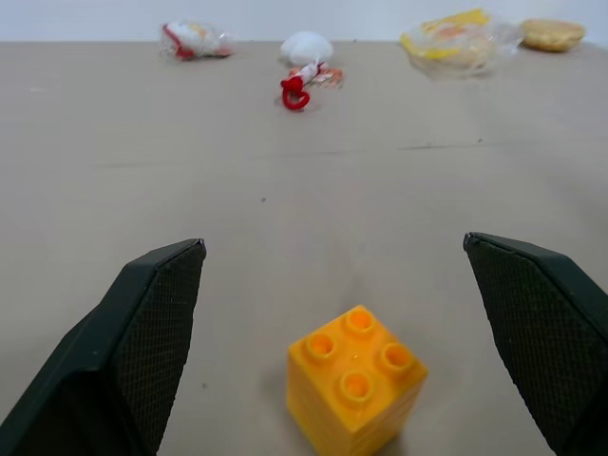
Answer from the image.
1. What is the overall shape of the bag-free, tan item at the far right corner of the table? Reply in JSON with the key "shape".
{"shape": "round"}
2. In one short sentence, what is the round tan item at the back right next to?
It is next to a clear and yellow plastic package.
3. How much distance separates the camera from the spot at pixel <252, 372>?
Maybe 15.0 centimetres.
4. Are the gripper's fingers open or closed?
Open, holding nothing
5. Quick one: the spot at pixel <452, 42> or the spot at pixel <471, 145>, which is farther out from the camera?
Probably the spot at pixel <452, 42>.
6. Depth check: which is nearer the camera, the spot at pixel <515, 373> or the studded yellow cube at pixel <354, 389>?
The spot at pixel <515, 373> is nearer the lens.
